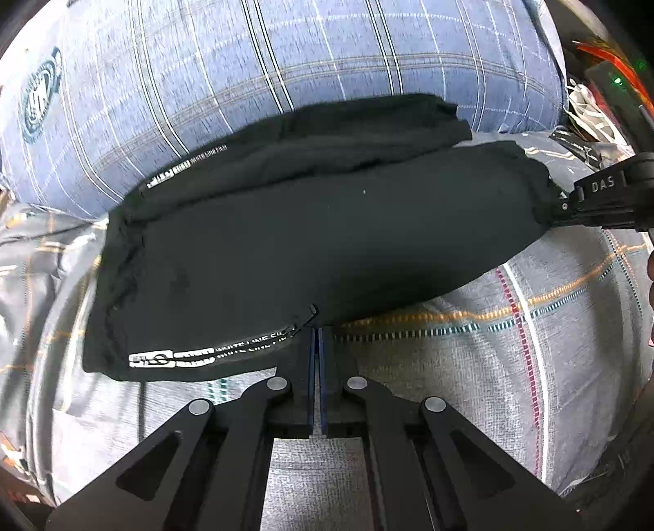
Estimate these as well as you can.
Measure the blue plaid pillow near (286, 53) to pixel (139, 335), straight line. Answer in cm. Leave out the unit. 33.9
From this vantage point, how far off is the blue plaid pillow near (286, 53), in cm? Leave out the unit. 22.8
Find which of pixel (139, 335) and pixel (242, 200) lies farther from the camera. pixel (242, 200)
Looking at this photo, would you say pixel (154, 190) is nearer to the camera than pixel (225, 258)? No.
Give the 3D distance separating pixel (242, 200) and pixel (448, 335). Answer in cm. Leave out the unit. 19.3
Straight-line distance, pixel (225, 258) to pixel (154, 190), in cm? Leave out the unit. 17.7
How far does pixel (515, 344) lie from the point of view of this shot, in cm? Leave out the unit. 12.4
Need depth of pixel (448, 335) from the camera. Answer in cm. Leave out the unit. 13.8
